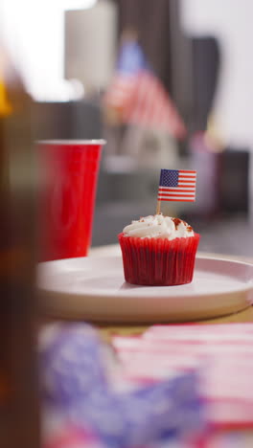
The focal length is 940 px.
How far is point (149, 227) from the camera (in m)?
0.814
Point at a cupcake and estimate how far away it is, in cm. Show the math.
Position in the image: (158, 251)
Edge pixels: (122, 251), (195, 251)
Size in the image = 195 - 122 = 73 px
True size ~ 6.4 cm
Depth = focal length * true size / size in the image = 940 * 6.4 / 73 = 82.4 cm
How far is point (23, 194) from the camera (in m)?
0.442
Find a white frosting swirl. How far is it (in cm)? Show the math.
Position in the image: (159, 228)
Edge pixels: (124, 228), (192, 228)
Size in the image = 192 - 124 = 68 px
True size ~ 5.9 cm
Depth = focal length * true size / size in the image = 940 * 5.9 / 68 = 81.6 cm
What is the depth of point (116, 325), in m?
0.689
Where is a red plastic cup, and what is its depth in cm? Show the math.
Position in the image: (67, 196)
Edge pixels: (60, 258), (73, 140)
Size in the image = sqrt((73 - 60)**2 + (258 - 140)**2) = 119 px
True size ~ 11.3 cm
Depth = focal length * true size / size in the image = 940 * 11.3 / 119 = 89.3 cm
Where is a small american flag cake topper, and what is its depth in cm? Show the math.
Position in the image: (176, 186)
Edge pixels: (158, 191), (195, 178)
Size in the image = sqrt((195 - 158)**2 + (191 - 178)**2) = 39 px
True size ~ 3.2 cm
Depth = focal length * true size / size in the image = 940 * 3.2 / 39 = 77.1 cm
